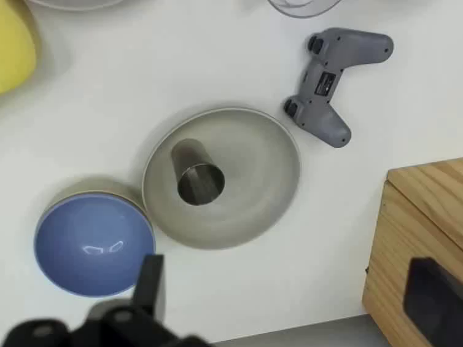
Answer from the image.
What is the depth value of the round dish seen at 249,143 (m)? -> 0.627 m
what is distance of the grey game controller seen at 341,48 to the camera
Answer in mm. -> 544 mm
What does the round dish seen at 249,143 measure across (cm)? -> 21.8 cm
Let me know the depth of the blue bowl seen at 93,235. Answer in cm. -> 62.3 cm
